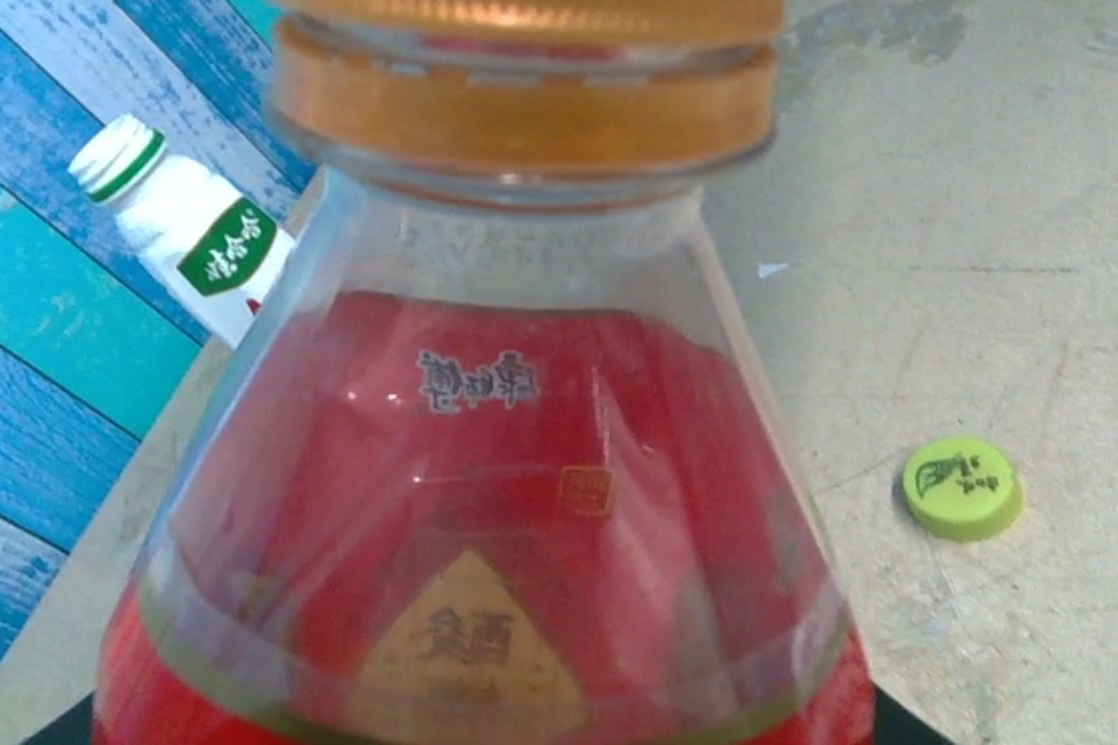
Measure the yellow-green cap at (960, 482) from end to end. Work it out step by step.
True size: about 3.1 cm
Opposite edges: (949, 437), (975, 540)
Apparent size = sqrt((975 - 949)^2 + (540 - 437)^2) = 106 px
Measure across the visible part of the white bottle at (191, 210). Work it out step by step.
True size: about 5.0 cm
Opposite edges: (144, 263), (221, 177)
Apparent size = sqrt((221 - 144)^2 + (263 - 177)^2) = 115 px
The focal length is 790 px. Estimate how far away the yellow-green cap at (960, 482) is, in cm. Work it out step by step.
Distance from the camera = focal length * true size / apparent size = 790 * 3.1 / 106 = 23.1 cm
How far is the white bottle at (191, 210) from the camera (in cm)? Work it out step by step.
Distance from the camera = focal length * true size / apparent size = 790 * 5.0 / 115 = 34.3 cm
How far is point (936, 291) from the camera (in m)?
0.288
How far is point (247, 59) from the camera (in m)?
0.742
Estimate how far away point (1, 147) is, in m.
0.566
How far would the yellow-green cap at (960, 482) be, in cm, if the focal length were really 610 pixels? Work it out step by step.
Distance from the camera = focal length * true size / apparent size = 610 * 3.1 / 106 = 17.8 cm
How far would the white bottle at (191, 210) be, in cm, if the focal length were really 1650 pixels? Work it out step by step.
Distance from the camera = focal length * true size / apparent size = 1650 * 5.0 / 115 = 71.7 cm
